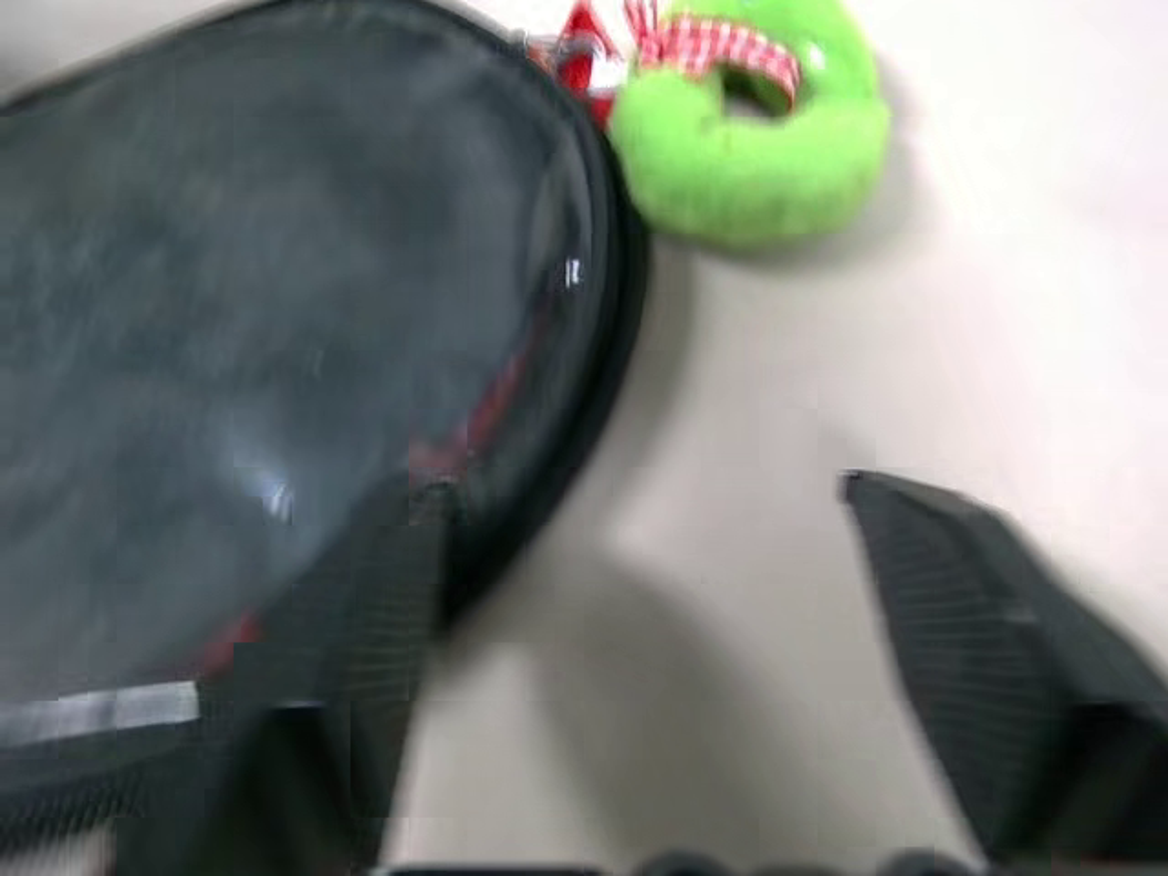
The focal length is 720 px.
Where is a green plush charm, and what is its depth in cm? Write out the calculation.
Pixel: (727, 181)
Edge pixels: (610, 124), (889, 124)
Apparent span = 889 − 610 = 279 px
True span ≈ 5.5 cm
Depth = focal length × true span ÷ apparent span = 720 × 5.5 ÷ 279 = 14.2 cm
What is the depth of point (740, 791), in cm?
10.1
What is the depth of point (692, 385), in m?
0.136
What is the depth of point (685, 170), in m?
0.139
